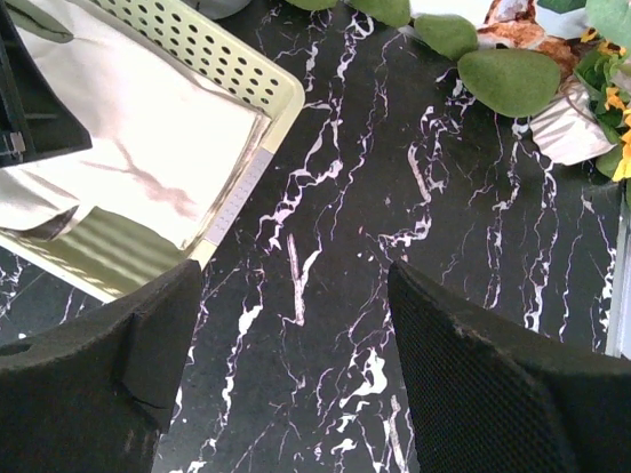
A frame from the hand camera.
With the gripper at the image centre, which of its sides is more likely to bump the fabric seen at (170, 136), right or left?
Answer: Left.
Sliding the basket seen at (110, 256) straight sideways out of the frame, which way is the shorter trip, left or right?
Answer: Left.
